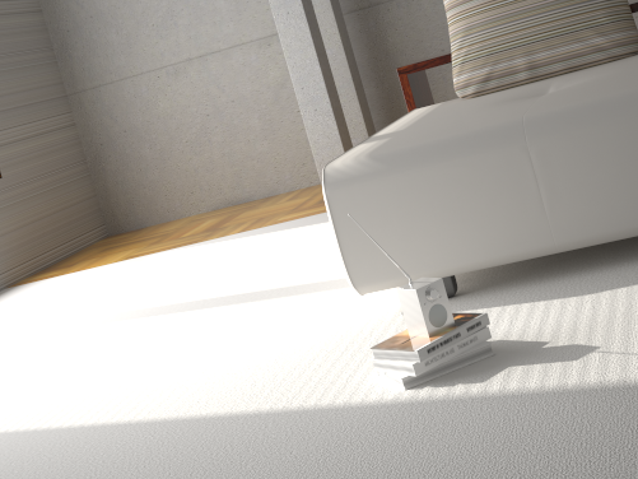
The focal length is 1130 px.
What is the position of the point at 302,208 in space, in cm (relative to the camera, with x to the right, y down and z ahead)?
(-10, -19, 690)

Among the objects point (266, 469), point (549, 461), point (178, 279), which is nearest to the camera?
point (549, 461)

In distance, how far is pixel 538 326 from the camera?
311 cm

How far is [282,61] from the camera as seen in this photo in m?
7.75

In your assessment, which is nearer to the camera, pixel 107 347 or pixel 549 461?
pixel 549 461

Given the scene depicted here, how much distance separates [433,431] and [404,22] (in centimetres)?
522

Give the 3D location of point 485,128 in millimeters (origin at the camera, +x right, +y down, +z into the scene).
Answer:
(520, -347, 3487)

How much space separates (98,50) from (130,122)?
22.7 inches

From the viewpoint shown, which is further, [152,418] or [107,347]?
[107,347]

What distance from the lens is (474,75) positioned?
4.67 meters

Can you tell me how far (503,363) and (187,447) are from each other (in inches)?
32.8

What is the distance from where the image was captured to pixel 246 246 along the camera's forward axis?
6.03 metres

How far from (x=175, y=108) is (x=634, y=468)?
6324mm

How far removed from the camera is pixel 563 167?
339 centimetres

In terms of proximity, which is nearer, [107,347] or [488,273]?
[488,273]

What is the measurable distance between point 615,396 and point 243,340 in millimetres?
1739

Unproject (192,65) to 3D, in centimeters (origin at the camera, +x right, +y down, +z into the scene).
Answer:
(-90, -124, 795)

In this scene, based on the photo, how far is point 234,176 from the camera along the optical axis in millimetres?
8051

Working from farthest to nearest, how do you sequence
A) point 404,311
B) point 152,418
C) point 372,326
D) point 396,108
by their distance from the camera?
point 396,108
point 372,326
point 152,418
point 404,311

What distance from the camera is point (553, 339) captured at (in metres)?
2.96

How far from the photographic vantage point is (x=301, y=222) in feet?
20.8

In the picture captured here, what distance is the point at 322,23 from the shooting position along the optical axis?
7232 mm

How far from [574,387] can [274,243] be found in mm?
3381
